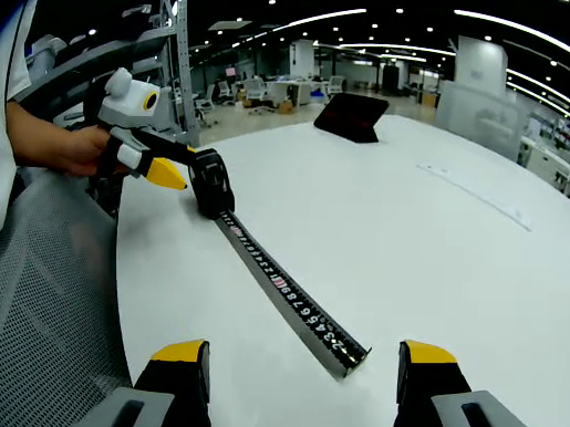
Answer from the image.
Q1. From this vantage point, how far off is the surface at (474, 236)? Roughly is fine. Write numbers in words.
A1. twenty-six centimetres

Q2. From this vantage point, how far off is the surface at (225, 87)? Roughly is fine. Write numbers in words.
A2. four hundred eighty-six centimetres

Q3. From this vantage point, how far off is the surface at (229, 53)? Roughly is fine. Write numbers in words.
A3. four hundred ninety-one centimetres

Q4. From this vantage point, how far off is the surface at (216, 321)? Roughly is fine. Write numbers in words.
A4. nineteen centimetres

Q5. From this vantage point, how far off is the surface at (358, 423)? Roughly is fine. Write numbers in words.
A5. eleven centimetres

